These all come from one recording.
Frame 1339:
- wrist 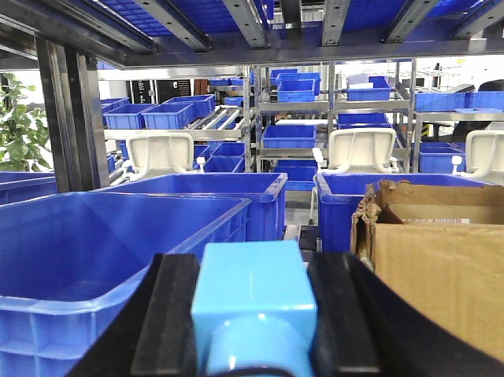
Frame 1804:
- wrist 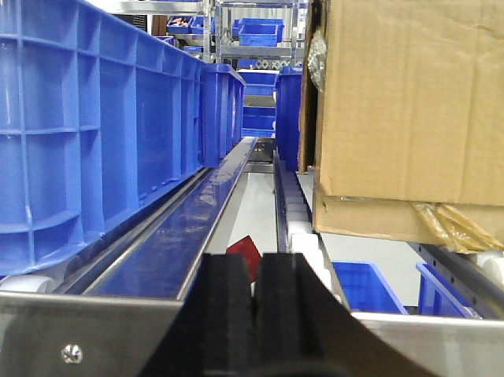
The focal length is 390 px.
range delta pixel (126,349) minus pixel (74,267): -5.6 centimeters.
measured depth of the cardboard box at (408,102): 29.2 centimeters.
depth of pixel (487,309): 27.5 centimeters.
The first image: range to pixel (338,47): 87.8 centimeters.
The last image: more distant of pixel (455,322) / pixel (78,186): Pixel (78,186).
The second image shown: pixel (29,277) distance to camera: 22.4 centimeters.
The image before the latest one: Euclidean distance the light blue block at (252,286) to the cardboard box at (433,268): 24.3 centimeters.
